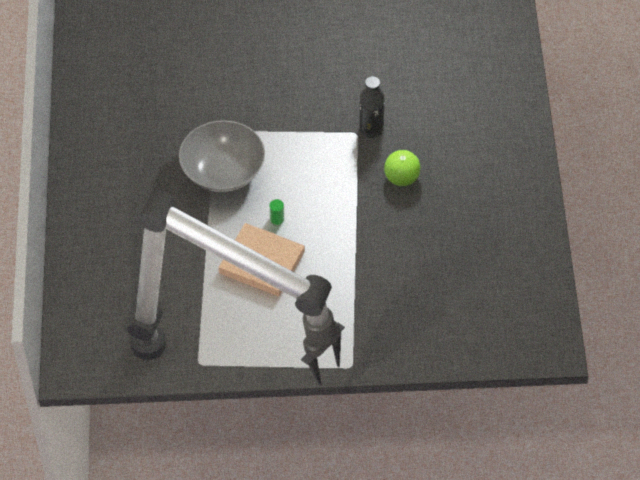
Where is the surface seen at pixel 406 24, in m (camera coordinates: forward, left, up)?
(4.580, -0.198, 0.493)

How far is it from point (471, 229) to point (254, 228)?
1.510 feet

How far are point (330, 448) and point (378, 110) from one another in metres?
1.063

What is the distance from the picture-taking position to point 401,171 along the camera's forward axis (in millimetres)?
4262

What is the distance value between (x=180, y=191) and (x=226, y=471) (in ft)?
3.123

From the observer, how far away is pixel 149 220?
11.961 feet

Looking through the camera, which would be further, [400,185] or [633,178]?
[633,178]

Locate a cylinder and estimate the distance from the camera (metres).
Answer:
(277, 211), 4.219 metres

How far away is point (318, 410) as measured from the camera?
16.645ft

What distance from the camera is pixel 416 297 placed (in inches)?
163.40

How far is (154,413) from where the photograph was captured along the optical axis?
5071 millimetres

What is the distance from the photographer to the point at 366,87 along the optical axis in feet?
14.042

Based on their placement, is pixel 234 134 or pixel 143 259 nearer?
pixel 143 259

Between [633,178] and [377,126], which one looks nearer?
[377,126]

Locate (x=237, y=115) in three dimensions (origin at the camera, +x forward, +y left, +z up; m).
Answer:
(4.430, 0.182, 0.275)

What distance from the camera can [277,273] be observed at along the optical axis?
3682 millimetres

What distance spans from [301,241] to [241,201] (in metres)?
0.167

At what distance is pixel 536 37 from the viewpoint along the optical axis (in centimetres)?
455.5
